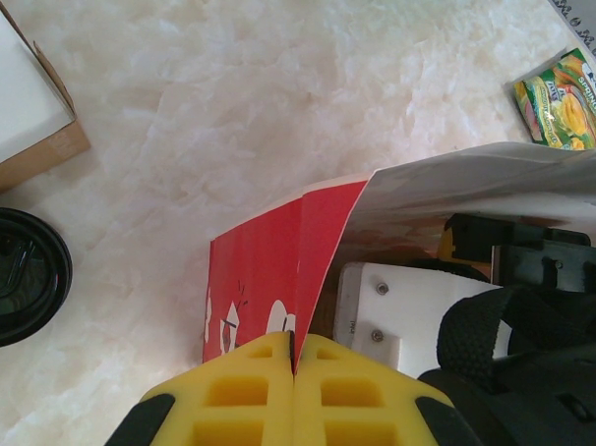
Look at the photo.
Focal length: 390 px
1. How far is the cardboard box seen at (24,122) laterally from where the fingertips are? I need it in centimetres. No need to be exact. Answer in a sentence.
For the fingers to line up with the cardboard box seen at (24,122), the hand should shift 18cm left.
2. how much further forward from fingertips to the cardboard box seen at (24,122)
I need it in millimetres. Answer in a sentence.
The forward distance from the fingertips along the gripper's axis to the cardboard box seen at (24,122) is 182mm.
